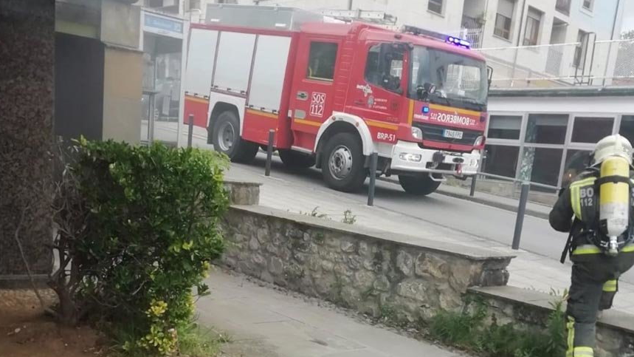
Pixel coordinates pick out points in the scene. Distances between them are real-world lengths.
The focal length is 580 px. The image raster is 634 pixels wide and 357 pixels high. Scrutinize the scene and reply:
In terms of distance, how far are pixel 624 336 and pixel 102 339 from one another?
12.0 ft

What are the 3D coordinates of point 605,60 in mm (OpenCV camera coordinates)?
(8376, -3406, 16960)

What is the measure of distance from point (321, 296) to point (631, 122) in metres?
12.9

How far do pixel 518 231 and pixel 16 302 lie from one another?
7.48 m

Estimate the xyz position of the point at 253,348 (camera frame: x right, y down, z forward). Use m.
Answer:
(-0.47, 1.27, 4.33)

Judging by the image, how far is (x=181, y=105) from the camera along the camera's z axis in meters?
13.5

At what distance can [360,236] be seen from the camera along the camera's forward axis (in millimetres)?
5726

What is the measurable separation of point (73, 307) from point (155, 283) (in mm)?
765

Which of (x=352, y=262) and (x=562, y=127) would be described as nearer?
(x=352, y=262)

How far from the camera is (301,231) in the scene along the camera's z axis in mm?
6271

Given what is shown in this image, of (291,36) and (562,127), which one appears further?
(562,127)

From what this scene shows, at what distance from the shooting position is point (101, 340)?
381cm

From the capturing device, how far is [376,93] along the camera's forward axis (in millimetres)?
11619

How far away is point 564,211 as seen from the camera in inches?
168

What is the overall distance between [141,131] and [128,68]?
96 cm

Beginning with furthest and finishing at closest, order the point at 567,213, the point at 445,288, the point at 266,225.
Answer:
the point at 266,225, the point at 445,288, the point at 567,213

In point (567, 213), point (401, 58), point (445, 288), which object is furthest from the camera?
point (401, 58)

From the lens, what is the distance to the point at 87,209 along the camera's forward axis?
12.2 ft

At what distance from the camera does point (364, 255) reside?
5.73m

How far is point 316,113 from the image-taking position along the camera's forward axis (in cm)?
1257

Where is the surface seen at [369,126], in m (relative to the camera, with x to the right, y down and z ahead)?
(1.05, -1.04, 11.66)

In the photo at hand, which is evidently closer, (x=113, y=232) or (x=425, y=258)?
(x=113, y=232)

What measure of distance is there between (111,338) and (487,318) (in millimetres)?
2998
